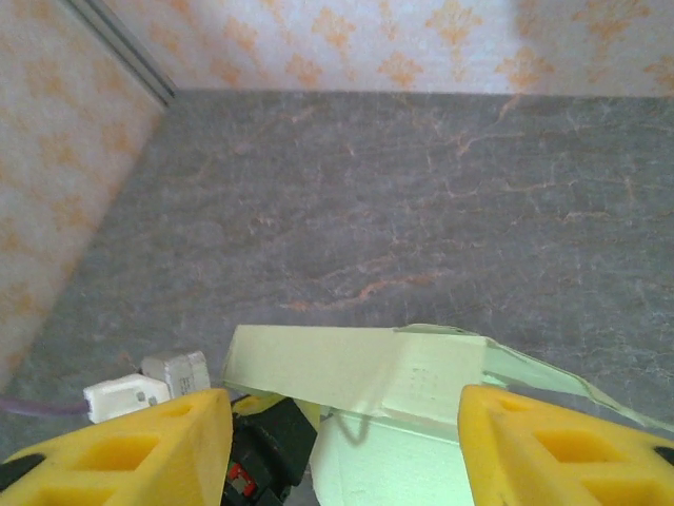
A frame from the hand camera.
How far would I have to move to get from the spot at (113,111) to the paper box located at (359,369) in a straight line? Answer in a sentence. They're about 658mm apart.
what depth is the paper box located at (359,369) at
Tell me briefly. Roughly 184mm from the viewpoint.
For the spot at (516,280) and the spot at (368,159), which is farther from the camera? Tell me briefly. the spot at (368,159)
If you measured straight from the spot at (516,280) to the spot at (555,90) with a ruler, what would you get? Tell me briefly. Estimated: 233mm.
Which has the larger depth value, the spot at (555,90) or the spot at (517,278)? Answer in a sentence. The spot at (555,90) is the farther one.
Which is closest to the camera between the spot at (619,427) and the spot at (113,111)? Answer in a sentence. It's the spot at (619,427).
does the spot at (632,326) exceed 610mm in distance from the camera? Nope
